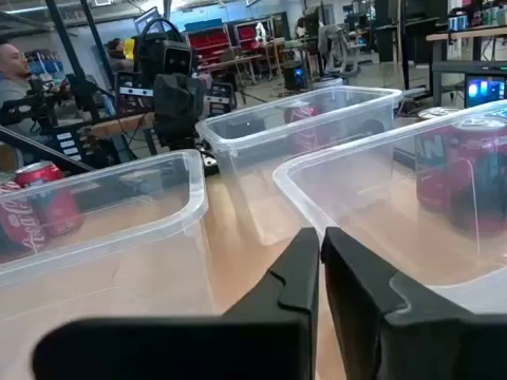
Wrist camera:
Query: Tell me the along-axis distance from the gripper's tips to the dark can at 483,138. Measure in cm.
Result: 22
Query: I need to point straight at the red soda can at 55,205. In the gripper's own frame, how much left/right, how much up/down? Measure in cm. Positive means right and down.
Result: -24, 8
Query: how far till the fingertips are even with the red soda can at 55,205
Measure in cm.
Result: 22
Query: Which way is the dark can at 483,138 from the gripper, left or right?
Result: right
